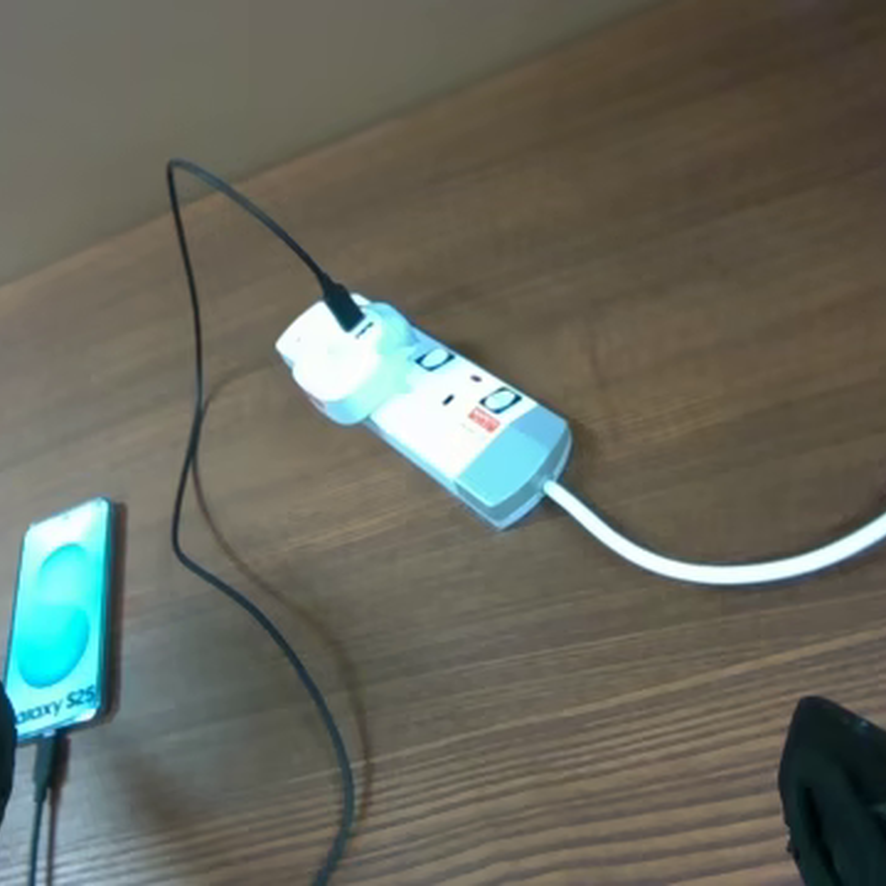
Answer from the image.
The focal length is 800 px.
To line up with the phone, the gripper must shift left.
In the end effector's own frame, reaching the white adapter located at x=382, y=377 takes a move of 11 mm to the left, 83 mm down and 351 mm forward.
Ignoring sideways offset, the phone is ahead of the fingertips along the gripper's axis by 302 mm.
